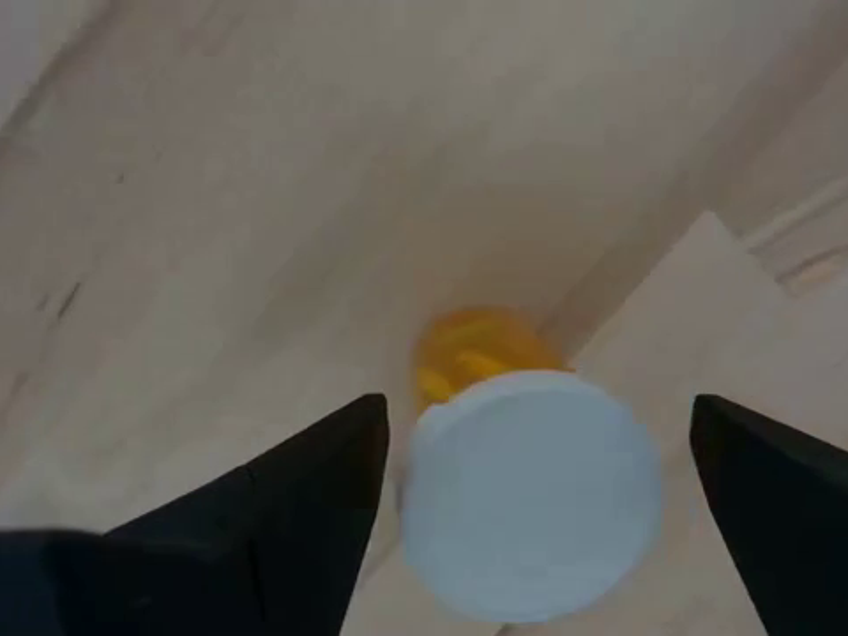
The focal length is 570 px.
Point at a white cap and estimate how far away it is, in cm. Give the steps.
Pixel: (532, 497)
Edge pixels: (403, 497), (661, 497)
Size in pixels = 661 - 403 = 258 px
Physical size ≈ 4.4 cm
Distance from the camera = focal length * physical size / size in pixels = 570 * 4.4 / 258 = 9.7 cm
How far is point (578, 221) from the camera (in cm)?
15.2
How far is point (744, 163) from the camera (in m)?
0.155
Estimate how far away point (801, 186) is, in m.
0.159
